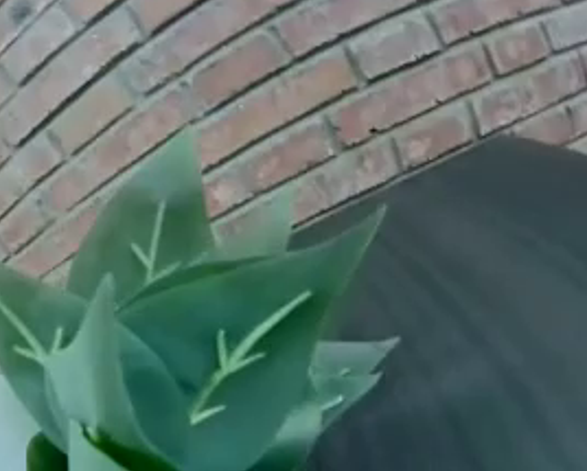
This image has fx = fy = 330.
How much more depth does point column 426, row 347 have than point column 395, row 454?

60 mm

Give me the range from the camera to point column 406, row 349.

228 mm

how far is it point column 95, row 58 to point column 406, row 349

444 mm

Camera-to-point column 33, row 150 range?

366 mm

